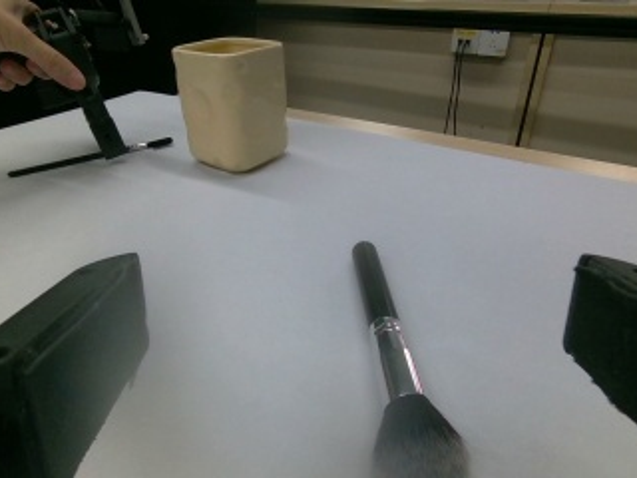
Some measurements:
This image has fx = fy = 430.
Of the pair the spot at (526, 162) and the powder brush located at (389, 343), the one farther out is the spot at (526, 162).
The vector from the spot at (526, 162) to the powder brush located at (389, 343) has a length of 34.9 cm.
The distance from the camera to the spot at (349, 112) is 171.2 cm.
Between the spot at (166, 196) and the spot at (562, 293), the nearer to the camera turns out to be the spot at (562, 293).
